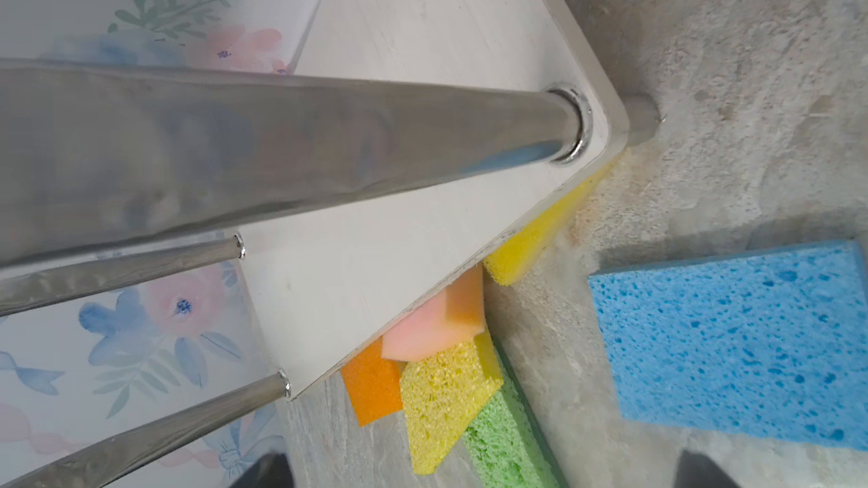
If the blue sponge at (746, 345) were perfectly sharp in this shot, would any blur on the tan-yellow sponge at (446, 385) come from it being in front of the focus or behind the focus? behind the focus
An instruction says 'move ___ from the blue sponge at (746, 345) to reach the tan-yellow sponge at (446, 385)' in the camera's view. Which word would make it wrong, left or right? right
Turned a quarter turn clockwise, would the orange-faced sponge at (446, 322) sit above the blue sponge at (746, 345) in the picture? yes
